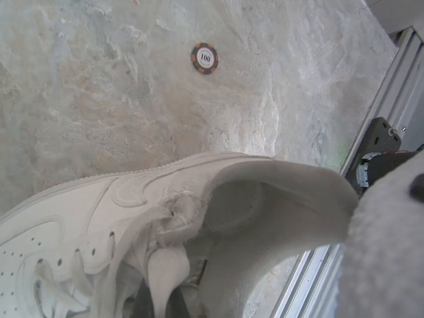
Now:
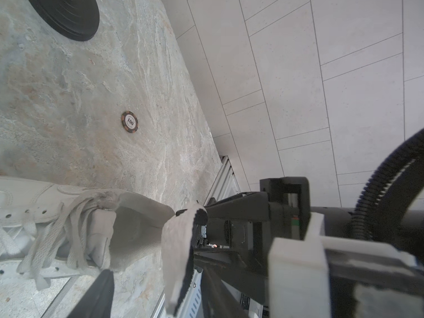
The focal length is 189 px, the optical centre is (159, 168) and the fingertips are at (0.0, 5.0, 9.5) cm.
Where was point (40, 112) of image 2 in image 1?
[99, 100]
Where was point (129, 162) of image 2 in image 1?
[215, 115]
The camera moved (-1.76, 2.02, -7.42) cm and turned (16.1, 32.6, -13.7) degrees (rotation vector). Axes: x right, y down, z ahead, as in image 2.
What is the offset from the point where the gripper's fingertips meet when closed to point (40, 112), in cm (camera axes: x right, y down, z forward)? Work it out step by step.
In image 1: (99, 100)
Lens distortion: small
Corrected for the turn = (99, 100) rotated by (-16.1, -32.6, 13.7) degrees = (-30, 110)
Parallax in x = -30 - 40 = -70 px
Pixels from centre = -30 - 159 = -189 px
Depth = (focal length * move right - pixels from centre * move ahead) / parallax = (189 * (-1.76) - (-189) * (-7.42)) / (-70) = (-332.64 - 1402.38) / (-70) = -1735.02 / (-70) = 24.8 cm
Right of the camera ≈ -15.6 cm
Down from the camera ≈ -6.9 cm
From the fingertips = (right, down, depth) - fingertips = (-15.6, -6.9, 24.8) - (0.0, 5.0, 9.5) = (-15.6, -11.9, 15.3) cm
Between the fingers? no
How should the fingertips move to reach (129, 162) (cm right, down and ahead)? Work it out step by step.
In image 1: (215, 115)
Lens distortion: small
Corrected for the turn = (215, 115) rotated by (-16.1, -32.6, 13.7) degrees = (109, 172)
Parallax in x = 109 - 129 = -20 px
Pixels from centre = 109 - 159 = -50 px
Depth = (focal length * move right - pixels from centre * move ahead) / parallax = (189 * (-1.76) - (-50) * (-7.42)) / (-20) = (-332.64 - 371) / (-20) = -703.64 / (-20) = 35.2 cm
Right of the camera = (x - centre x) * depth / focal length = (129 - 159) * 35.2 / 189 = -5.6 cm
Down from the camera = (y - centre y) * depth / focal length = (162 - 168) * 35.2 / 189 = -1.1 cm
From the fingertips = (right, down, depth) - fingertips = (-5.6, -1.1, 35.2) - (0.0, 5.0, 9.5) = (-5.6, -6.1, 25.7) cm
Between the fingers? no
